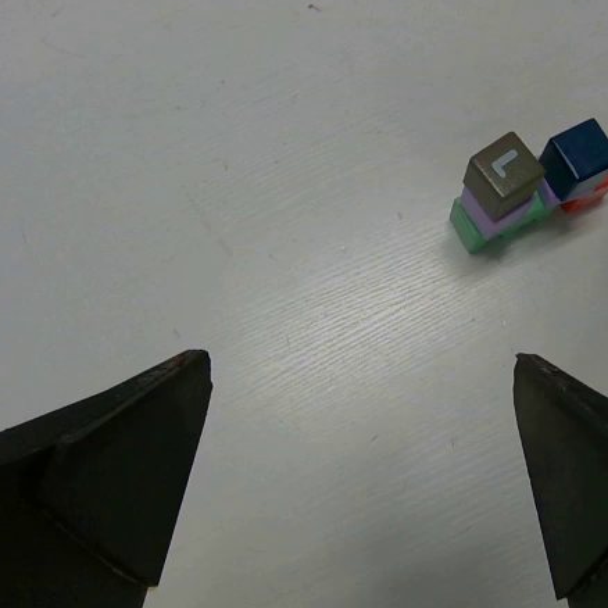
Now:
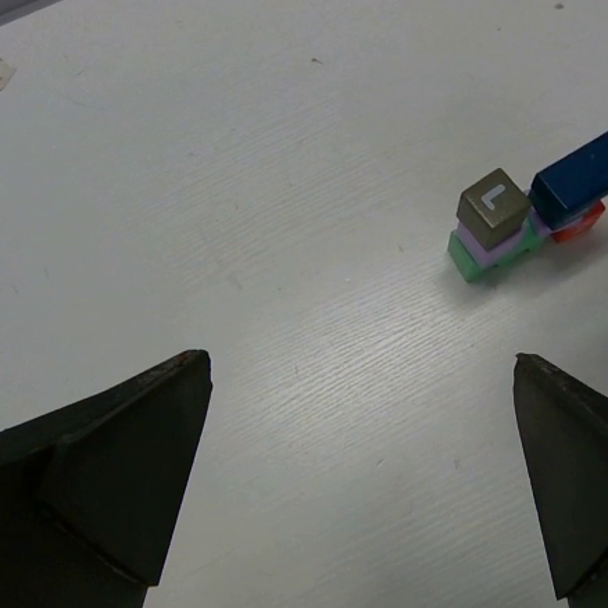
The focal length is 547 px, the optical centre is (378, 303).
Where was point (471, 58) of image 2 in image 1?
[481, 9]
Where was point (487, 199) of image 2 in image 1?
[498, 165]
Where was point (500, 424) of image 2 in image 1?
[500, 402]
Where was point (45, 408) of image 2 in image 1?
[24, 377]
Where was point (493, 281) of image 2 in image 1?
[497, 252]
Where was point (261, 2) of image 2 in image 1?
out of view
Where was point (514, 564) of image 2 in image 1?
[509, 545]
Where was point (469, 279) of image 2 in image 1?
[472, 250]
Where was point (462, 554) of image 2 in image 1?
[457, 534]
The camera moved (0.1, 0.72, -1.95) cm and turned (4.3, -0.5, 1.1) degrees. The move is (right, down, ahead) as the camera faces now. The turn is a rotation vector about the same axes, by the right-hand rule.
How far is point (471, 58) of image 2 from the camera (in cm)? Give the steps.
In image 1: (481, 9)
Lens distortion: small
With the camera's turn undone = (481, 9) rotated by (-4.3, 0.5, -1.1) degrees = (477, 58)
Shift in x = 477 - 471 = 6 px, too small to triangulate
Estimated depth ≈ 43.6 cm
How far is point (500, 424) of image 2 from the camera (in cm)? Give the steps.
In image 1: (500, 402)
Lens distortion: small
With the camera's turn undone = (500, 402) rotated by (-4.3, 0.5, -1.1) degrees = (509, 443)
Shift in y = 443 - 424 = 19 px
Pixels from centre = 443 - 303 = 140 px
Depth = (focal length * move down - pixels from centre * move ahead) / shift = (547 * 0.72 - 140 * (-1.95)) / 19 = (393.84 - (-273)) / 19 = 666.84 / 19 = 35.1 cm
